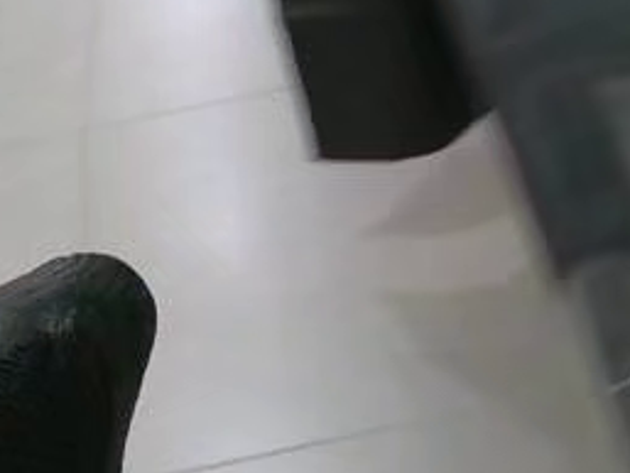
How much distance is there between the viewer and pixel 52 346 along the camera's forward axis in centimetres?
8.5

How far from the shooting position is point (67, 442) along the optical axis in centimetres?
8.4

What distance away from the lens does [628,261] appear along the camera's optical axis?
0.184 m

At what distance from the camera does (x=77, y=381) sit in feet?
0.284

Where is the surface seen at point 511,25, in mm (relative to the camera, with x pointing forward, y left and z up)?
(231, -46, 50)

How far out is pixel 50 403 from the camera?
0.268ft

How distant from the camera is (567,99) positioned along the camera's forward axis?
214mm

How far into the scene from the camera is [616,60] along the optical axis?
21.9cm

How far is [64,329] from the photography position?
0.087m

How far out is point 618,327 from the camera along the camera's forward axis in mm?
174
